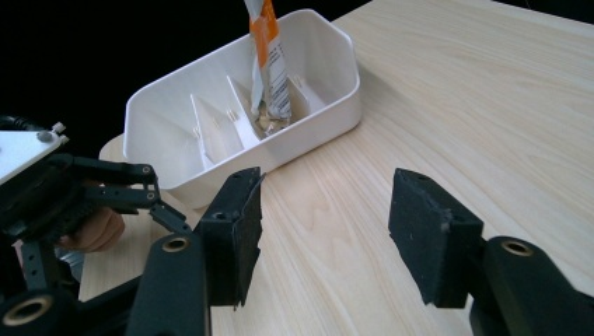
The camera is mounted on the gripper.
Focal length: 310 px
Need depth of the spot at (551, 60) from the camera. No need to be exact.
~0.30 m.

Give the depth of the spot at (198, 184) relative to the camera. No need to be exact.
~0.29 m.

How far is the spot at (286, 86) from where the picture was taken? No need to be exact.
~0.31 m.

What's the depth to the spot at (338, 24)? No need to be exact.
~0.51 m.

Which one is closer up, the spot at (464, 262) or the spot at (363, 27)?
The spot at (464, 262).

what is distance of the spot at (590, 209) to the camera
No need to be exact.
~0.21 m.

